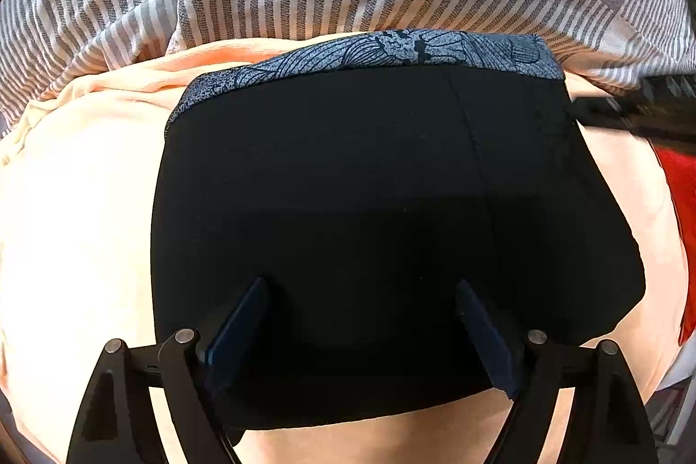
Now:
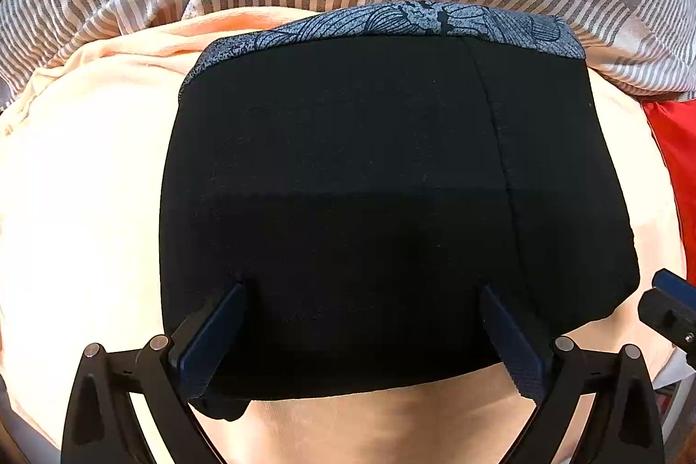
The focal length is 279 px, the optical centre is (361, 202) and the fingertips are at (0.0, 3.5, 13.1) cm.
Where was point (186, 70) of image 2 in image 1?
[171, 106]
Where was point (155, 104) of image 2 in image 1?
[143, 138]
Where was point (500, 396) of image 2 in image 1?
[492, 413]
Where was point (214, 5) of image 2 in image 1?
[195, 39]
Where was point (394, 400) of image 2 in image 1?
[391, 423]
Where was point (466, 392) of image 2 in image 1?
[462, 413]
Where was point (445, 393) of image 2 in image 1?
[441, 416]
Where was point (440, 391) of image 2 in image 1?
[437, 414]
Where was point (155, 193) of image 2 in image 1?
[145, 217]
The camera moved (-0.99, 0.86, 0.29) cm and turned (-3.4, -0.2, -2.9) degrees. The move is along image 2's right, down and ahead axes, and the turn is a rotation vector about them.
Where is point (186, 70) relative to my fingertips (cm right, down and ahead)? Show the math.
Same point in image 1: (171, 106)
Lens distortion: too large to triangulate
Depth by eye ≈ 18.2 cm
Right of the camera ≈ -14.8 cm
Down from the camera ≈ -11.2 cm
Offset = (right, down, depth) - fingertips = (-14.8, -11.2, 18.2) - (0.0, 3.5, 13.1) = (-14.8, -14.7, 5.1) cm
Is that point where the fingertips would close? no
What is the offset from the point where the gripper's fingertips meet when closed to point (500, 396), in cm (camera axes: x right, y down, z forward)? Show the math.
Same point in image 1: (492, 413)
Lens distortion: too large to triangulate
Depth by eye ≈ 14.7 cm
Right of the camera ≈ 10.1 cm
Down from the camera ≈ 14.0 cm
Offset = (right, down, depth) - fingertips = (10.1, 14.0, 14.7) - (0.0, 3.5, 13.1) = (10.1, 10.5, 1.6) cm
Is that point where the fingertips would close? no
